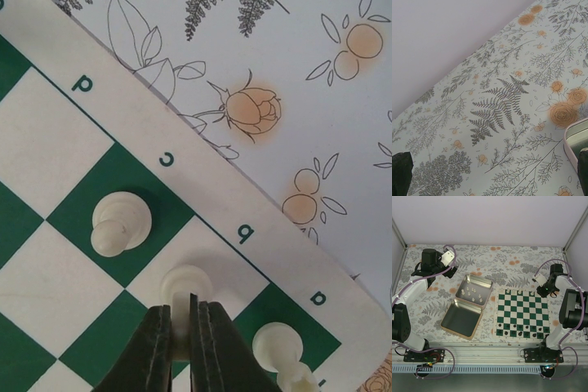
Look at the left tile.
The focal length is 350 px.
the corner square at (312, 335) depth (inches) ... 5
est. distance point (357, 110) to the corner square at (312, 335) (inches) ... 3
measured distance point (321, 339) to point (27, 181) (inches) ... 5
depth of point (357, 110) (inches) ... 5
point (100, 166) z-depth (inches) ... 5
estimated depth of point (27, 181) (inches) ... 5
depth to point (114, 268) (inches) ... 5
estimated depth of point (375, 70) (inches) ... 5
